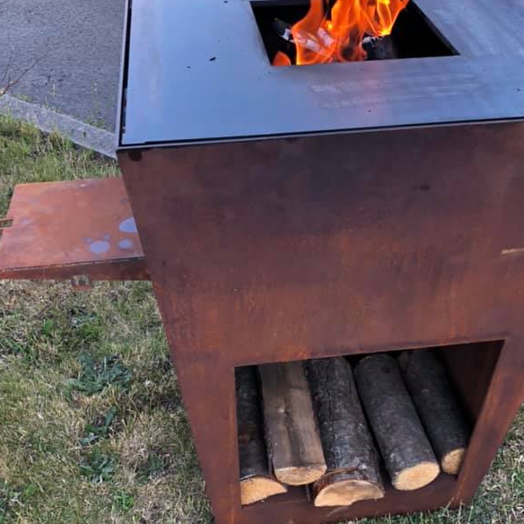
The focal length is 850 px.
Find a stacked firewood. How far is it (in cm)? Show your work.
Position in the image: (347, 425)
Opposite edges: (240, 436), (464, 416)
Size in the image = √((464 - 240)² + (436 - 416)²) = 225 px
Physical size ≈ 36.3 cm
Depth = focal length · physical size / size in the image = 850 · 36.3 / 225 = 137.1 cm
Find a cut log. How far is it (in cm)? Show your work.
Position in the image: (343, 436)
Opposite edges: (328, 359), (353, 501)
Size in the image = √((353 - 328)² + (501 - 359)²) = 144 px
Physical size ≈ 22.9 cm
Depth = focal length · physical size / size in the image = 850 · 22.9 / 144 = 135.2 cm
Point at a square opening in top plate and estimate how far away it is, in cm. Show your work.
Position in the image: (388, 47)
Opposite edges: (257, 23), (458, 52)
Size in the image = √((458 - 257)² + (52 - 23)²) = 203 px
Physical size ≈ 29.5 cm
Depth = focal length · physical size / size in the image = 850 · 29.5 / 203 = 123.5 cm
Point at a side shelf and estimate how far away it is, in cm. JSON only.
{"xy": [70, 232], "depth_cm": 108.6}
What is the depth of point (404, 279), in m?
1.047
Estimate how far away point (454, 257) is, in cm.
103.1
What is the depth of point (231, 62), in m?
1.033
